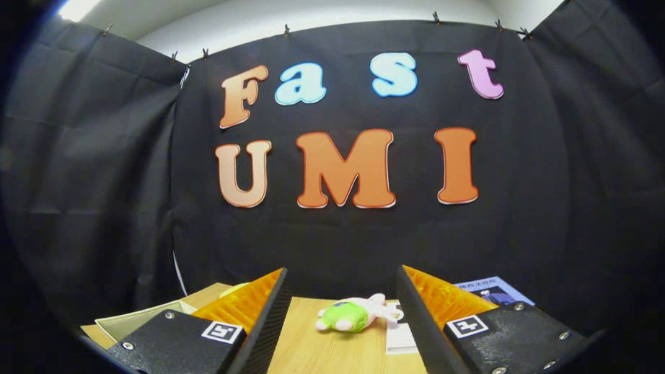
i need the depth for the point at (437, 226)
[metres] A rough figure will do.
0.75 m
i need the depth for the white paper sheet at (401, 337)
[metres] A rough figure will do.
0.42 m
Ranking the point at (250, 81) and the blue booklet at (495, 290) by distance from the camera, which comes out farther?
the point at (250, 81)
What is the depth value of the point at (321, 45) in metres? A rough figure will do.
0.93 m
